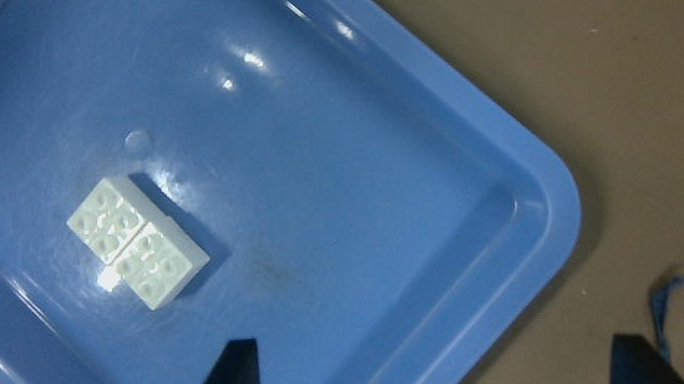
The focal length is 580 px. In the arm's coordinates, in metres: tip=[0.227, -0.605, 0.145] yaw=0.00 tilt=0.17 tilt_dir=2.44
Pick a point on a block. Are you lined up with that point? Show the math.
Block: pixel (160, 261)
Spot straight below the gripper: (449, 246)
Error right in the picture ~ -0.157 m
Error up in the picture ~ -0.005 m
Picture right, in the arm's axes = (cos(yaw), sin(yaw)) = (cos(0.00), sin(0.00)) = (1.000, 0.000)
Picture up, in the arm's axes = (-sin(yaw), cos(yaw)) = (0.000, 1.000)
Move = error right * picture right + error up * picture up = -0.157 * (1.000, 0.000) + (-0.005) * (0.000, 1.000) = (-0.157, -0.005) m
Target = tip + move = (0.227, -0.605) + (-0.157, -0.005) = (0.070, -0.610) m
Distance to move = sqrt((-0.157)**2 + (-0.005)**2) = 0.157 m
Lined up (within 0.02 m)? 0.157 >= 0.02, so no
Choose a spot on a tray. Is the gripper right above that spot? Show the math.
Tray: pixel (379, 217)
Spot straight below the gripper: (449, 246)
Error right in the picture ~ -0.038 m
Error up in the picture ~ 0.016 m
Picture right, in the arm's axes = (cos(yaw), sin(yaw)) = (cos(0.00), sin(0.00)) = (1.000, 0.000)
Picture up, in the arm's axes = (-sin(yaw), cos(yaw)) = (0.000, 1.000)
Move = error right * picture right + error up * picture up = -0.038 * (1.000, 0.000) + 0.016 * (0.000, 1.000) = (-0.038, 0.016) m
Target = tip + move = (0.227, -0.605) + (-0.038, 0.016) = (0.189, -0.589) m
Distance to move = sqrt((-0.038)**2 + 0.016**2) = 0.041 m
Lined up (within 0.02 m)? 0.041 >= 0.02, so no
